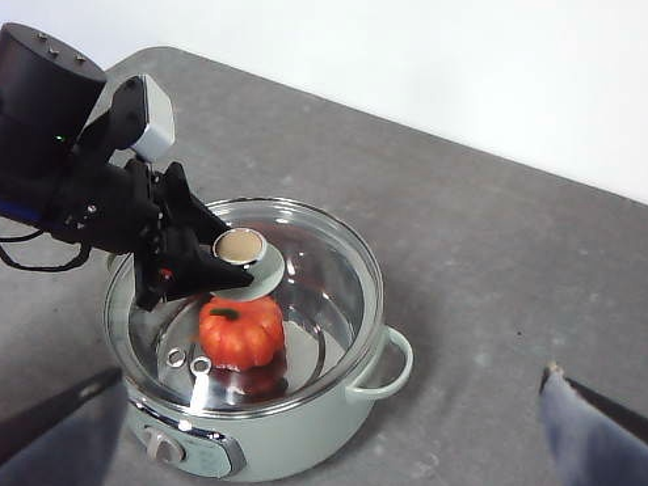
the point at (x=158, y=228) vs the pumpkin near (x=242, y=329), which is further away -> The pumpkin near (x=242, y=329).
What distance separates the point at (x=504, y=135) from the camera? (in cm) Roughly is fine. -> Around 85 cm.
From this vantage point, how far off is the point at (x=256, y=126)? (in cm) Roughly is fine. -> Around 93 cm.
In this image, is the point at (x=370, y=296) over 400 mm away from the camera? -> Yes.
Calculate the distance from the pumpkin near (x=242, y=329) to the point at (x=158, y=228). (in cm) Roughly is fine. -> Around 13 cm.
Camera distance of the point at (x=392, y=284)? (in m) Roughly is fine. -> Around 0.70 m.
